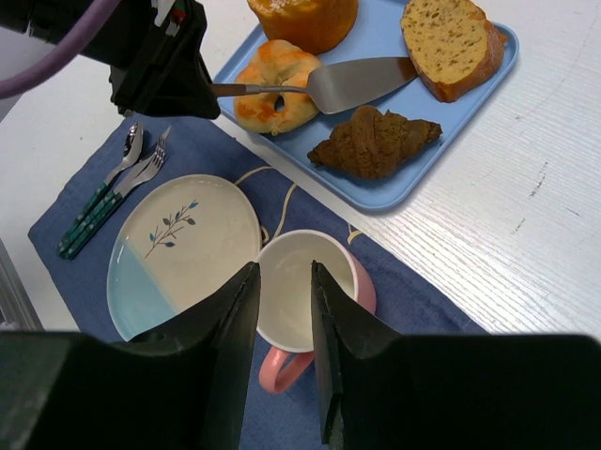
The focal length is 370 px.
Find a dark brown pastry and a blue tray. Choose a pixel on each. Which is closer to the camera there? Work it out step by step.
Dark brown pastry: pixel (368, 145), depth ≈ 31.6 cm
Blue tray: pixel (374, 37), depth ≈ 40.9 cm
Comparison: 31.6 < 40.9
Answer: dark brown pastry
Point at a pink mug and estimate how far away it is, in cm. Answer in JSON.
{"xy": [285, 260], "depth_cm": 27.3}
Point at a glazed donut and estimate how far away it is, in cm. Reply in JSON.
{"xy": [278, 63], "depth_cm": 39.1}
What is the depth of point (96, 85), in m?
0.61
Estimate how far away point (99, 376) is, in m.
0.04
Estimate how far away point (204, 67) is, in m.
0.32
